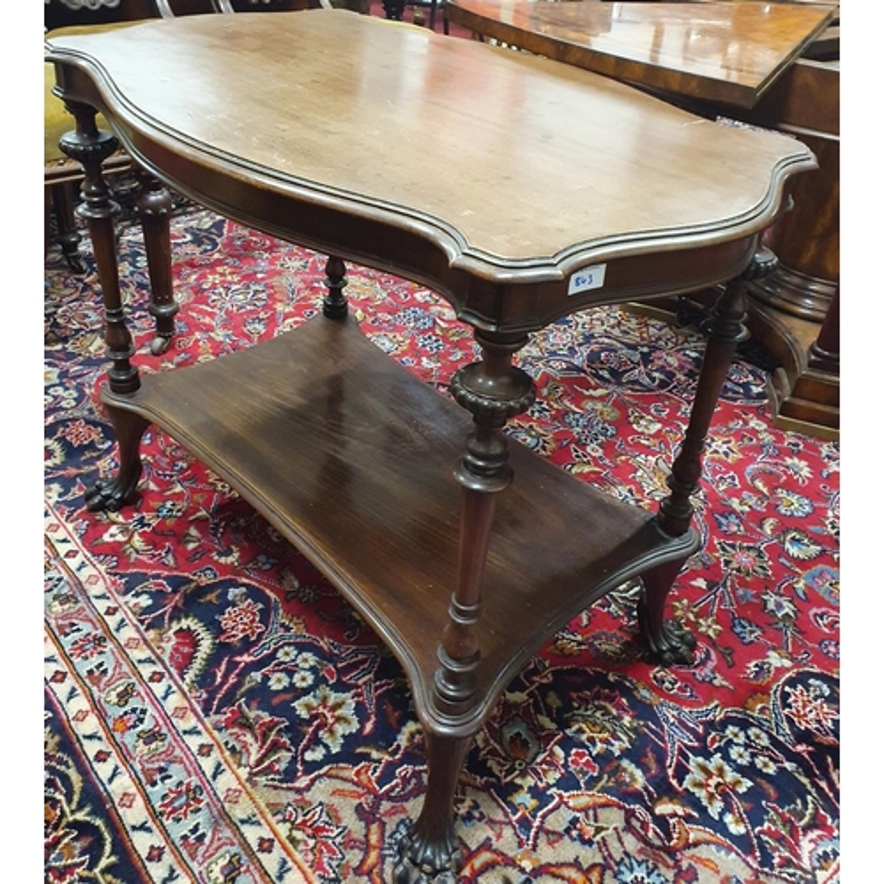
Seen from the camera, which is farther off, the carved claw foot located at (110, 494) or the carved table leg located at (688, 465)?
carved claw foot

